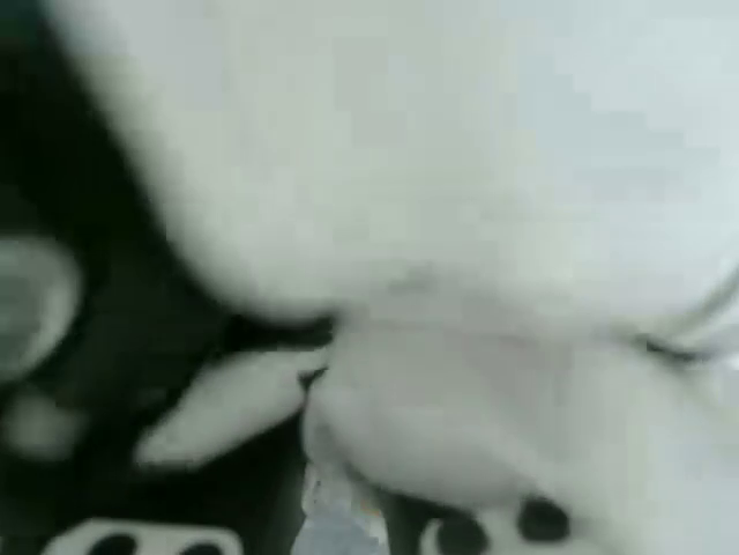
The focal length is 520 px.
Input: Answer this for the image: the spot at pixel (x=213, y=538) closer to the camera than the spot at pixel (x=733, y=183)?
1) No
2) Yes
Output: 2
